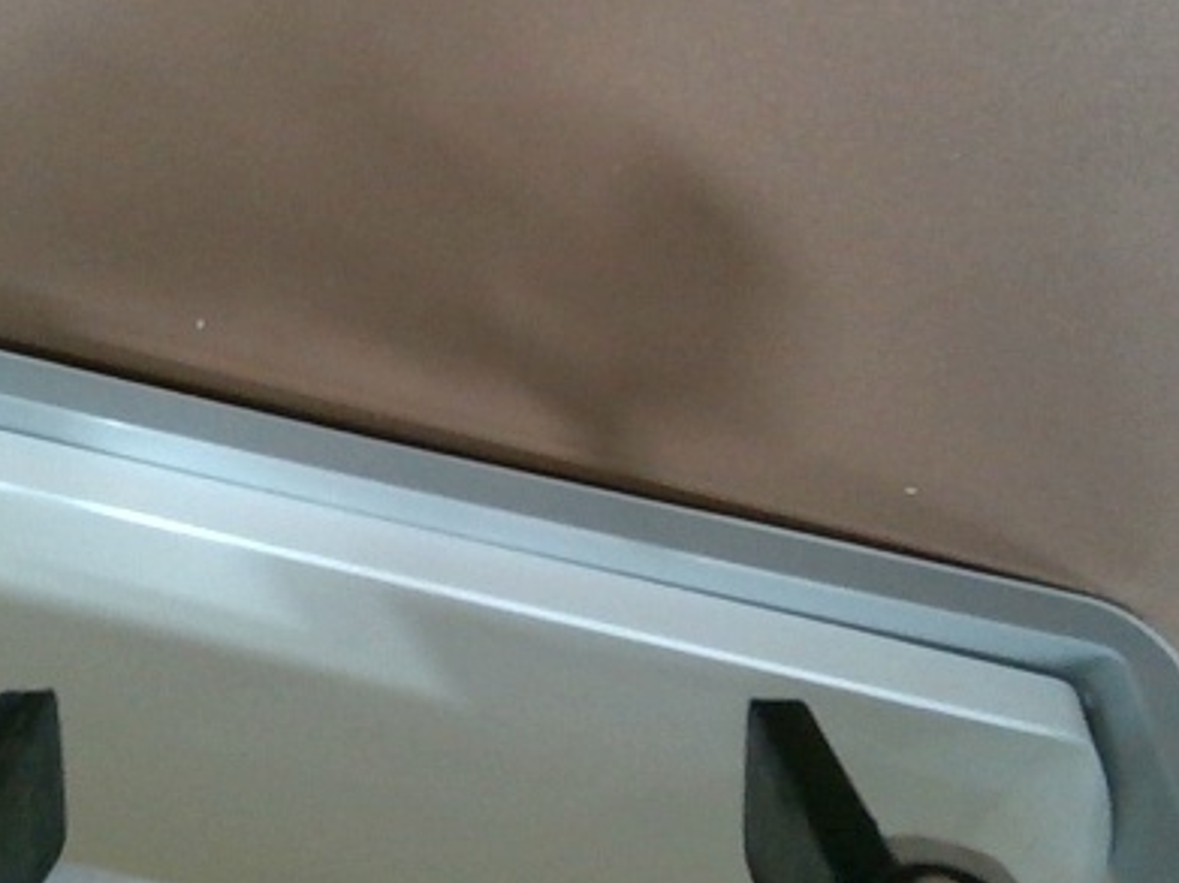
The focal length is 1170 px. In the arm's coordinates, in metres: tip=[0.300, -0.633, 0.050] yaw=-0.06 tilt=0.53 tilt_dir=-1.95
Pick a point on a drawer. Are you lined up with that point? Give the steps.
Drawer: at (375, 580)
Spot straight below the gripper: (403, 764)
Error right in the picture ≈ -0.010 m
Error up in the picture ≈ 0.005 m
Picture right, in the arm's axes = (cos(yaw), sin(yaw)) = (cos(-0.06), sin(-0.06)) = (0.998, -0.060)
Picture up, in the arm's axes = (-sin(yaw), cos(yaw)) = (0.060, 0.998)
Move = error right · picture right + error up · picture up = -0.010 · (0.998, -0.060) + 0.005 · (0.060, 0.998) = (-0.010, 0.006) m
Goal = tip + move = (0.300, -0.633) + (-0.010, 0.006) = (0.290, -0.627) m
Distance to move = √((-0.010)² + 0.006²) = 0.012 m
Lined up (within 0.02 m)? 0.012 < 0.02, so yes
